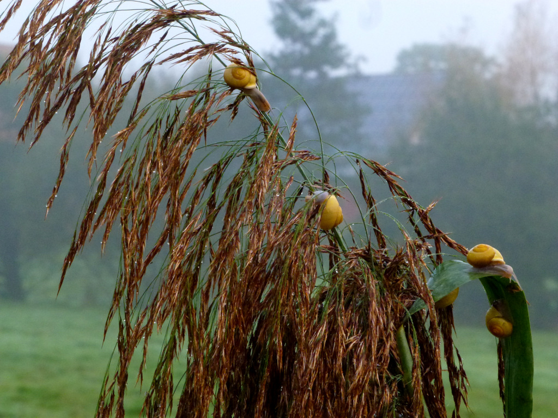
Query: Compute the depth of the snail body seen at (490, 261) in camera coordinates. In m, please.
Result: around 0.490 meters
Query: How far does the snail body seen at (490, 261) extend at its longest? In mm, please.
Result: around 34 millimeters
